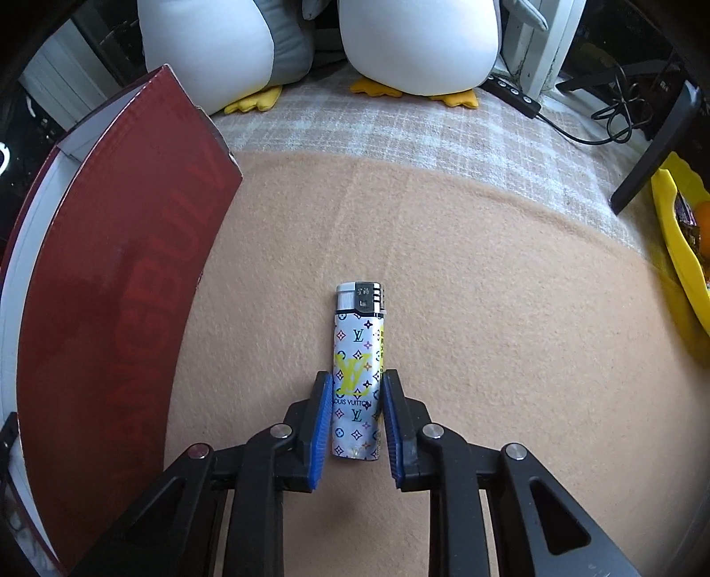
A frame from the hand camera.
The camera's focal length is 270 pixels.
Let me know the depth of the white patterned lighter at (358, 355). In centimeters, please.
Depth: 11.6 centimeters.
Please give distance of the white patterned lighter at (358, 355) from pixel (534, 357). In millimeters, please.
About 93 millimeters, straight-line.
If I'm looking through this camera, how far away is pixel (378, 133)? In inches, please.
6.4 inches, roughly.
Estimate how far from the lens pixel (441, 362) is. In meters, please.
The camera is 0.126 meters from pixel (441, 362).
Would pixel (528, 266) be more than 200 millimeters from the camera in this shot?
No.
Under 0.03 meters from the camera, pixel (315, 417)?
No.
